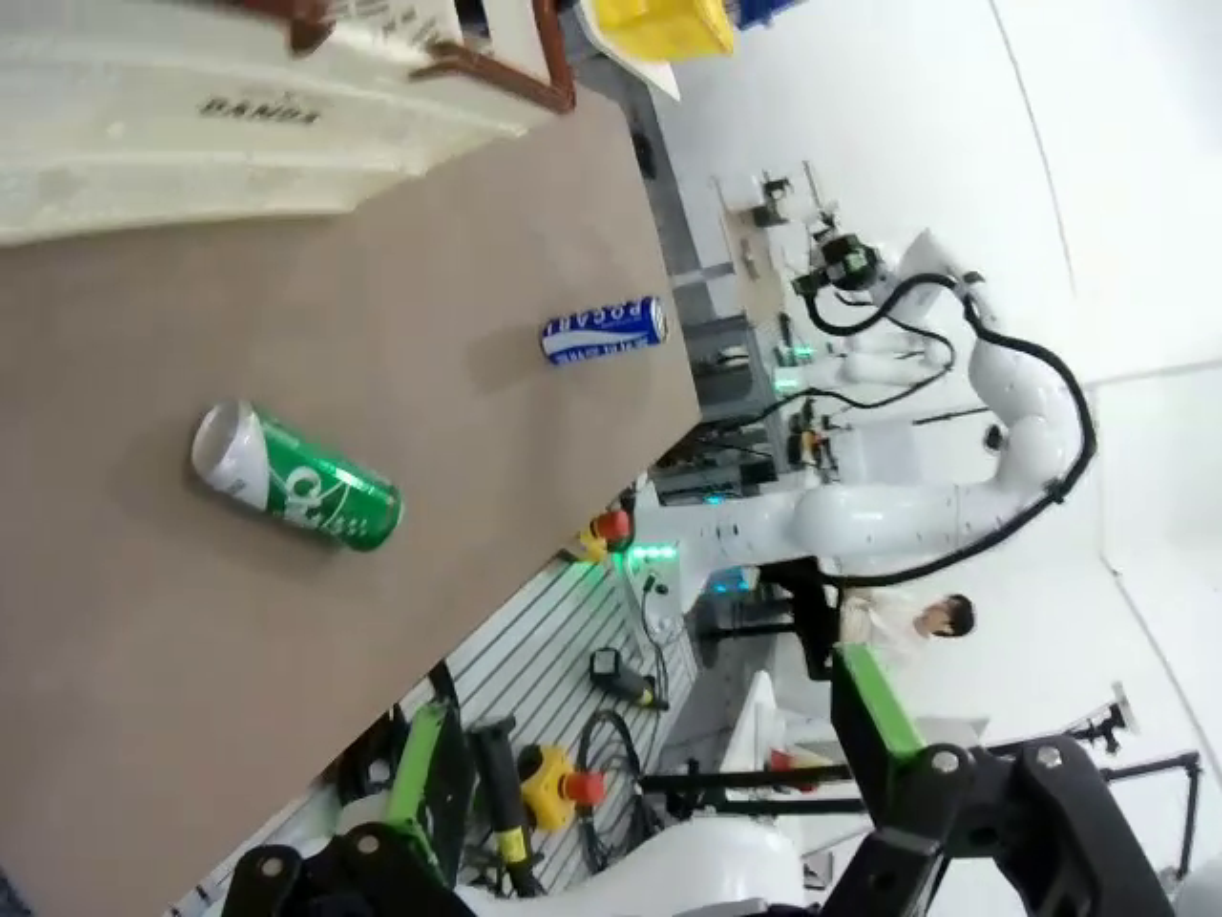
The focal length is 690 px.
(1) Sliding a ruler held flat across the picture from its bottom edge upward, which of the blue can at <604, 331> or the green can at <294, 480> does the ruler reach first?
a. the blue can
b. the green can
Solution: b. the green can
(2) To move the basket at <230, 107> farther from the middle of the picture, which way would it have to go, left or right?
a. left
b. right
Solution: a. left
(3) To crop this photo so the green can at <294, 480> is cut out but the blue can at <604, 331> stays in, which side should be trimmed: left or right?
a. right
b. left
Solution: b. left
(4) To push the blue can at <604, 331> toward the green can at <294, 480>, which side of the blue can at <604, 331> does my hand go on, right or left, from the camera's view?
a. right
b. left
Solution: a. right
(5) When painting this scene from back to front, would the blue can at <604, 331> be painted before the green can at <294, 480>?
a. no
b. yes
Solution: b. yes
